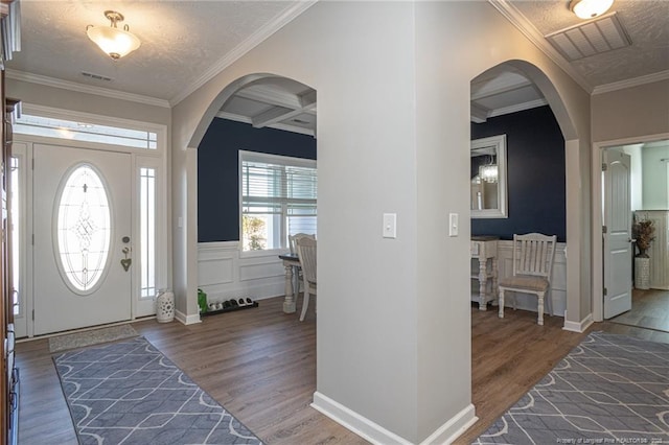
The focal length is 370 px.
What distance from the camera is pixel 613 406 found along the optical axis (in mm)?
2287

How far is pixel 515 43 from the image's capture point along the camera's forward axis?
8.62 ft

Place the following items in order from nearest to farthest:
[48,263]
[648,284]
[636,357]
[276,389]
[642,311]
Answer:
[276,389] < [636,357] < [48,263] < [642,311] < [648,284]

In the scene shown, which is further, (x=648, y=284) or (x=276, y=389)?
(x=648, y=284)

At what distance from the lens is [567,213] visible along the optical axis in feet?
12.6

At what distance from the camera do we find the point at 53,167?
382cm

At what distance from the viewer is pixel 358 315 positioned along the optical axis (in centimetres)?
207

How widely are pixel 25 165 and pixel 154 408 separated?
2.94 metres

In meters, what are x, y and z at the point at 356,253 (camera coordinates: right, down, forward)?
(0.13, 0.18, 2.08)

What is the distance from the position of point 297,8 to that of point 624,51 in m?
2.89

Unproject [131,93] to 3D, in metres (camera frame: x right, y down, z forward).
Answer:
(-2.34, -1.49, 4.21)

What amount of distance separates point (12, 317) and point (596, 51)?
473cm

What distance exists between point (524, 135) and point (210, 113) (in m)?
3.85

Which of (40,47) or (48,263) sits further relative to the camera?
(48,263)

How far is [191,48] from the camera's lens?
315cm

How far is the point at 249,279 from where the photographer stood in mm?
5328

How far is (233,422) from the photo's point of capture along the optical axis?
2143mm

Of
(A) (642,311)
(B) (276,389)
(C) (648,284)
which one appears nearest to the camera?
(B) (276,389)

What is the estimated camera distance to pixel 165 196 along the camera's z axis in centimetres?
452

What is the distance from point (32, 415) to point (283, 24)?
9.92 feet

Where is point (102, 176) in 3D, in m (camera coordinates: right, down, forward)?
(-2.59, -0.52, 4.10)

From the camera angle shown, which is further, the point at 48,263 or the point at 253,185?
the point at 253,185

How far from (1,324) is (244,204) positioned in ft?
13.4
